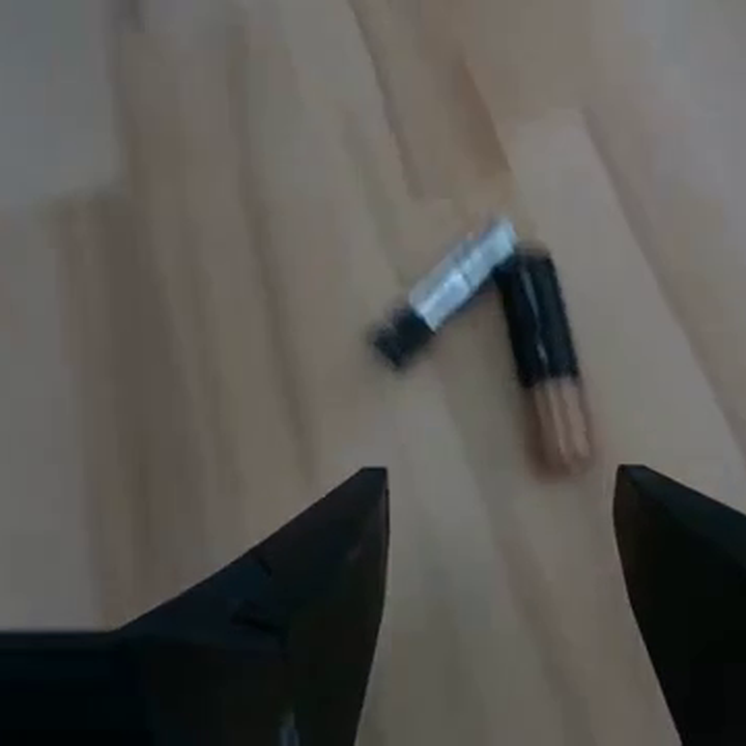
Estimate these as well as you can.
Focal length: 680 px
(1) What's the depth to the thicker copper-topped black battery at (523,276)? Measure in mm. Tell me briefly.
Solution: About 155 mm.
(2) What's the depth to the slim black-and-silver battery at (450,287)? Measure in mm. Tell me briefly.
Solution: About 155 mm.
(3) need to line up on the slim black-and-silver battery at (450,287), how much each way
Measure in mm. Tell me briefly.
Solution: The move is 6 mm left and 20 mm up.
(4) Is the thicker copper-topped black battery at (523,276) further left than the gripper is? True or false?
Solution: False.
